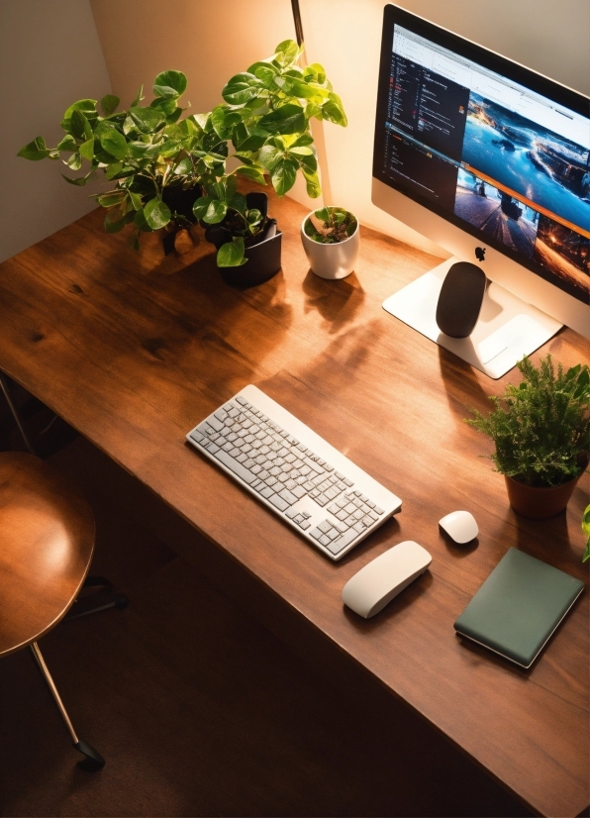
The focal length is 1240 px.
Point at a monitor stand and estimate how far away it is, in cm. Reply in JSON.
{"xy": [490, 330], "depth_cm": 187.9}
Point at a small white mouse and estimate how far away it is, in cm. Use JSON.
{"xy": [385, 577], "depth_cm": 159.9}
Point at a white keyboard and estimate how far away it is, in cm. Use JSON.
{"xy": [295, 472], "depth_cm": 173.6}
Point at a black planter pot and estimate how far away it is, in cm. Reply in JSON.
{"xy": [254, 249], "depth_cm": 194.4}
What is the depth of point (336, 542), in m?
1.660
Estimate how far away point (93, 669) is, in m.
2.219
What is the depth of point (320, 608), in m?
1.614
